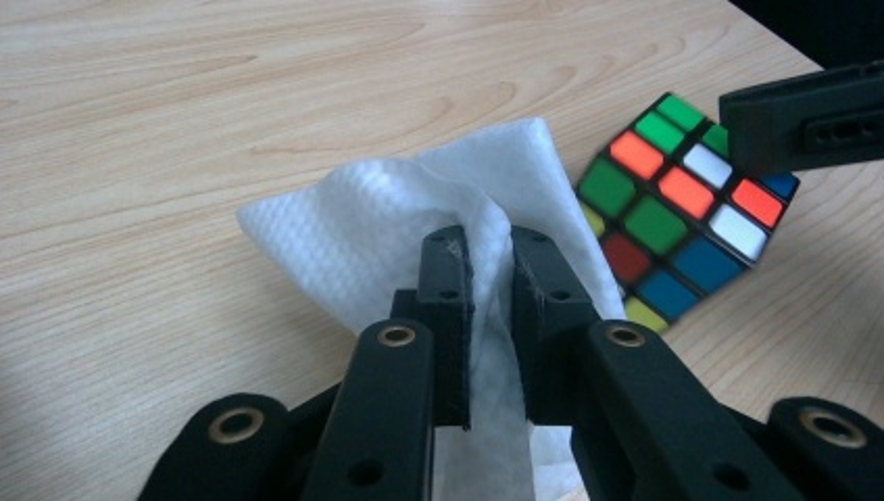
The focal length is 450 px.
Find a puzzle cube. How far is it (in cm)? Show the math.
Position in the image: (682, 218)
Edges: (591, 164), (746, 270)
Apparent size = √((746 - 591)² + (270 - 164)²) = 188 px
Real size ≈ 5.4 cm
Depth = focal length × real size / apparent size = 450 × 5.4 / 188 = 12.9 cm
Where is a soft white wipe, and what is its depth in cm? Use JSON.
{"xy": [342, 230], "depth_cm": 10.4}
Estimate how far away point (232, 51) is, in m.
0.211
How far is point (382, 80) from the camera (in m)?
0.223
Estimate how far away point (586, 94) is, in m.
0.255
